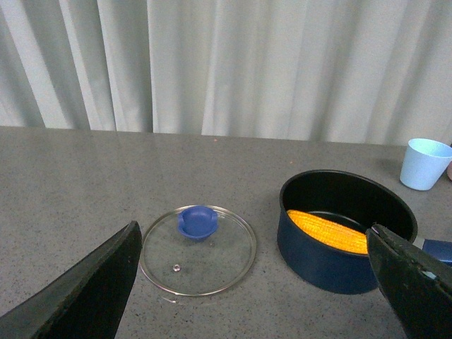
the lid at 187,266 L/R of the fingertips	left
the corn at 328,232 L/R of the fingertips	right
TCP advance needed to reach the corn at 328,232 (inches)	8.1
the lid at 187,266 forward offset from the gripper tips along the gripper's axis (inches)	7.4
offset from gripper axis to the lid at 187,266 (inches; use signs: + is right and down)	-2.3, 9.0
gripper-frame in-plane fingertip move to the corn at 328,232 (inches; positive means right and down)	5.0, 7.2
